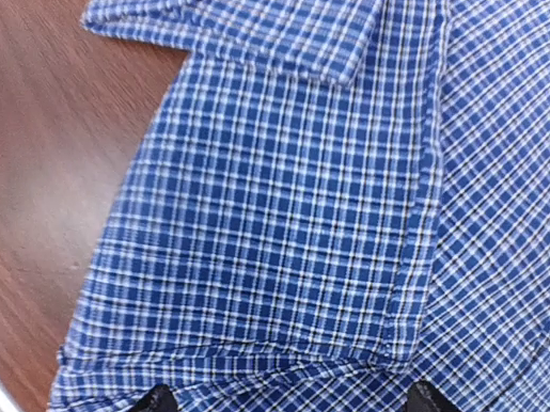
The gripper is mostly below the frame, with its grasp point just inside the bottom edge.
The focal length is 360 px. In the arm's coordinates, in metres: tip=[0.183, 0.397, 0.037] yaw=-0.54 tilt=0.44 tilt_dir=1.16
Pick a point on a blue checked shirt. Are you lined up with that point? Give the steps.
Blue checked shirt: pixel (370, 201)
Spot straight below the gripper: (295, 373)
Gap right in the image ~ 0.024 m
Gap up in the image ~ 0.059 m
Image right, in the arm's axes = (cos(yaw), sin(yaw)) = (cos(-0.54), sin(-0.54)) = (0.858, -0.514)
Image up, in the arm's axes = (-sin(yaw), cos(yaw)) = (0.514, 0.858)
Move = gap right * image right + gap up * image up = 0.024 * (0.858, -0.514) + 0.059 * (0.514, 0.858) = (0.051, 0.038) m
Target = tip + move = (0.183, 0.397) + (0.051, 0.038) = (0.234, 0.435) m
Length of the move = sqrt(0.051**2 + 0.038**2) = 0.064 m
Lined up (within 0.02 m)? 0.064 >= 0.02, so no
